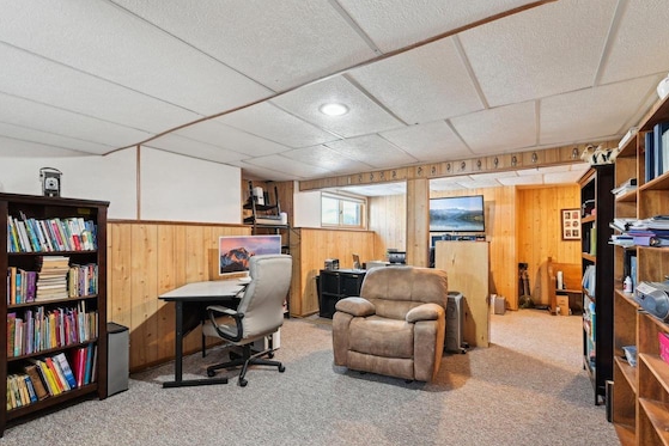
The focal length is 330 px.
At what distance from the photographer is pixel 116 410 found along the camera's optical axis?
254 cm

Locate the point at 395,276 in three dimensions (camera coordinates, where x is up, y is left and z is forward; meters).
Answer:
(-0.58, -0.66, 3.54)

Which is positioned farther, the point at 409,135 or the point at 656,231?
the point at 409,135

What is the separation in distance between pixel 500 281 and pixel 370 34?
5.50 meters

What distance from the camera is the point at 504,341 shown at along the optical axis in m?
3.96

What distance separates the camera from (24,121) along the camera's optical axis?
247 cm

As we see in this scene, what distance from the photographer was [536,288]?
588cm

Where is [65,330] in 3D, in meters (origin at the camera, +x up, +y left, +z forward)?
(-0.83, 2.05, 2.63)

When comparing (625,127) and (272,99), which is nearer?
(272,99)

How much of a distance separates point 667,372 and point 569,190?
5.41 metres

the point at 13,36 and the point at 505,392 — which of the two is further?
the point at 505,392

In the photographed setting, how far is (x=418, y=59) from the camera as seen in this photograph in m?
1.73

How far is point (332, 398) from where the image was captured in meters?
2.61

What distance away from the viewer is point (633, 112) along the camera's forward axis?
2.38m

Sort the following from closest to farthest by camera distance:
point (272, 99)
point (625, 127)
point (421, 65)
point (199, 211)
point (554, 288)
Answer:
1. point (421, 65)
2. point (272, 99)
3. point (625, 127)
4. point (199, 211)
5. point (554, 288)

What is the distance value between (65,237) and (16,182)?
2.36 feet

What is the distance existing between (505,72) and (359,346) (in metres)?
2.39

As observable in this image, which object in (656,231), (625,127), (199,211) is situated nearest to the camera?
(656,231)

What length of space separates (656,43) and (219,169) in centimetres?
405

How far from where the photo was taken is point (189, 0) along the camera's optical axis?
51.4 inches

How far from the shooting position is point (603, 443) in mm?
1945

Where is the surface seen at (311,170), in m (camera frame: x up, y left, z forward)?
(0.71, 0.30, 4.63)

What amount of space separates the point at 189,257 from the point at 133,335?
951 mm
